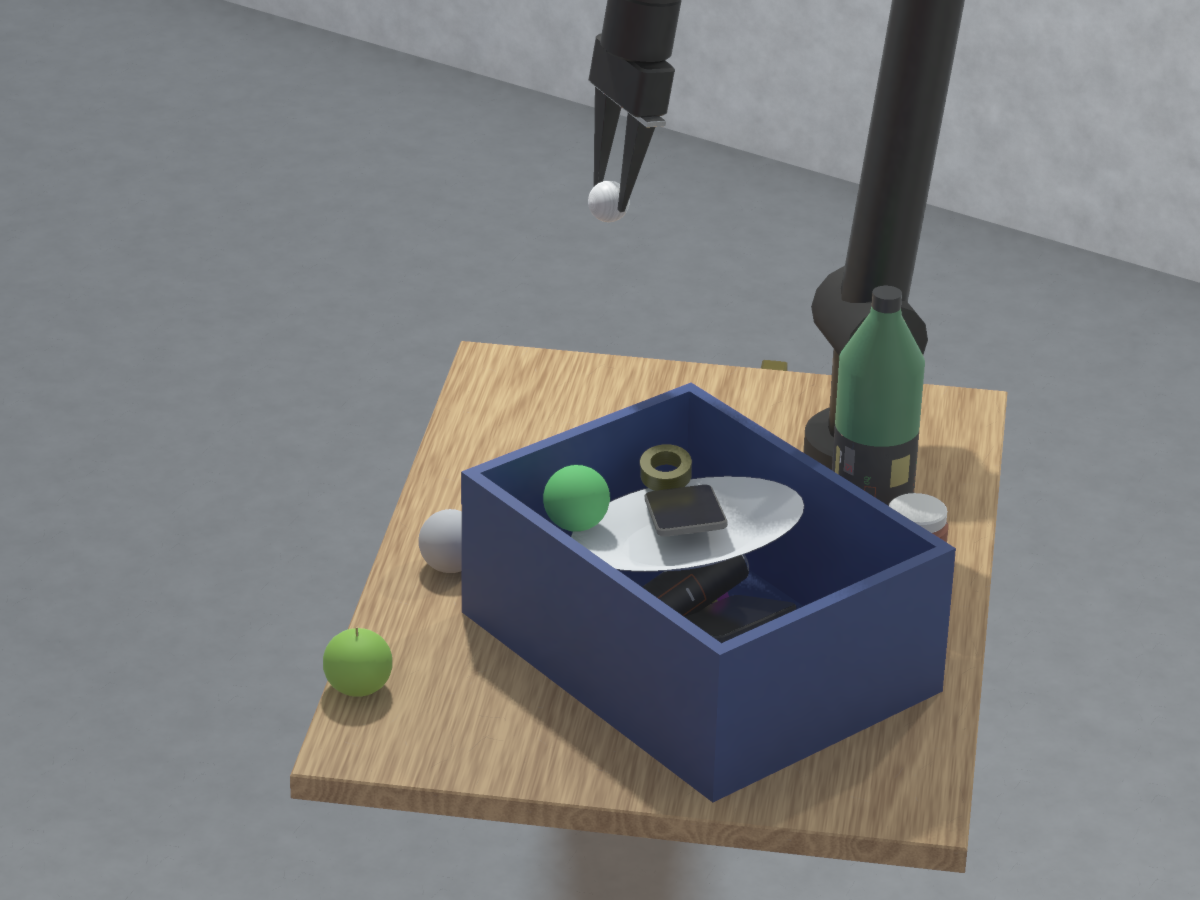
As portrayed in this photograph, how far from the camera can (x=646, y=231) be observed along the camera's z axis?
6015 mm

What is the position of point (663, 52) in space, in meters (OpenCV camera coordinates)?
(0.064, -0.398, 3.175)

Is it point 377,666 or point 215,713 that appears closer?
point 377,666

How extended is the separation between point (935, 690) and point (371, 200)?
10.278ft

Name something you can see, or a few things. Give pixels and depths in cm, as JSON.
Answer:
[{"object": "ball", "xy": [576, 498], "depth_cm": 315.6}]

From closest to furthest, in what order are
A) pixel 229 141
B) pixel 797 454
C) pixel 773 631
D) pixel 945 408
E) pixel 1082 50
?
pixel 773 631, pixel 797 454, pixel 945 408, pixel 1082 50, pixel 229 141

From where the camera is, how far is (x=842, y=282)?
343.5 cm

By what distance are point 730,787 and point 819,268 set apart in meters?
2.98

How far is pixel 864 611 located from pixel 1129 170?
3002 mm

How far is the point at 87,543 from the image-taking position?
505.2 cm

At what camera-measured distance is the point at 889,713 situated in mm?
3120

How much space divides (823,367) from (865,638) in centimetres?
256.4

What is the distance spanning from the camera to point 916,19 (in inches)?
127.82

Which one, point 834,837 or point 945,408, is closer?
point 834,837

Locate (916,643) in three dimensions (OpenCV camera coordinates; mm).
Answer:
(309, 189, 3099)

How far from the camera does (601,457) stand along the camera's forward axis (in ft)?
10.76

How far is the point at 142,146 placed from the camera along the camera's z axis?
6286 mm

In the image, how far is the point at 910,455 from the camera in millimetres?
3287
